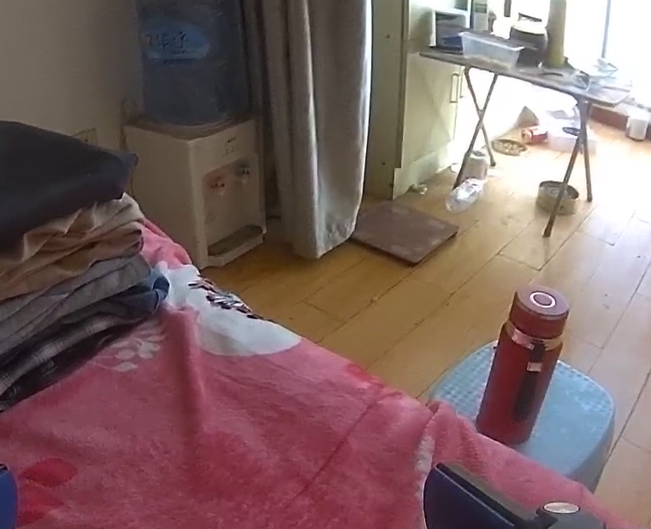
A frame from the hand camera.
From where this photo was taken, how far away is point (x=126, y=101), in metres? Number only.
1.42
Report the depth value at point (x=459, y=162). Use metres. Number only.
2.03
Tell me: point (x=570, y=127) or point (x=159, y=117), which is nearer the camera?
point (x=159, y=117)
When you look at this photo, can you tell me which of the two, point (x=297, y=461) or point (x=101, y=75), is positioned farther away from the camera that took it?
point (x=101, y=75)
